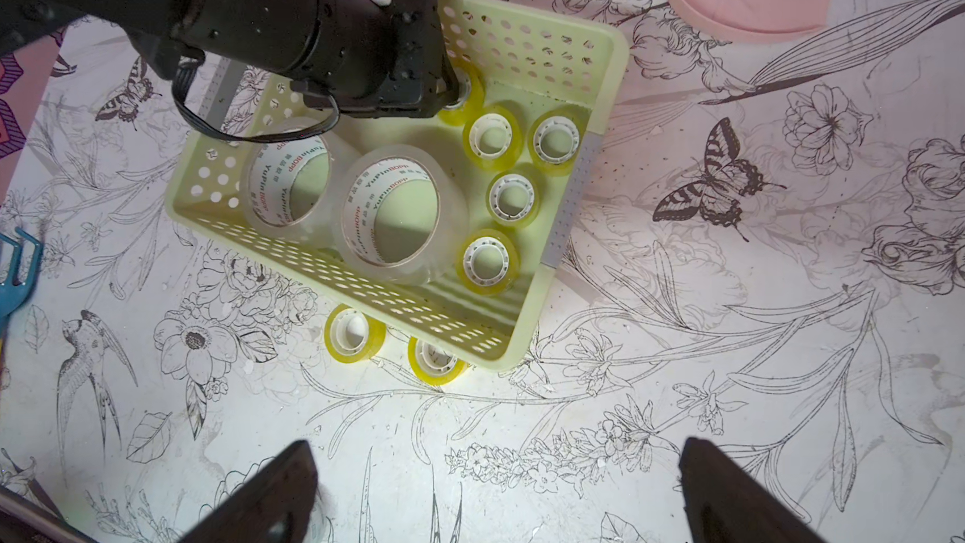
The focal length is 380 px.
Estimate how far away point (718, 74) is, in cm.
30.0
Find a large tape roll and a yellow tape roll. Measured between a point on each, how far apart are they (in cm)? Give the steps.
Large tape roll: pixel (393, 166), depth ≈ 31.1 cm
Yellow tape roll: pixel (352, 332), depth ≈ 33.3 cm
Offset across the image ≈ 13.6 cm
Depth offset = 33.3 − 31.1 = 2.2 cm
Straight-line distance = √(offset across the image² + depth offset²) = √(13.6² + 2.2²) = 13.8 cm
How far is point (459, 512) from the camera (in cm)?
29.1
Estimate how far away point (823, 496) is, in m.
0.25
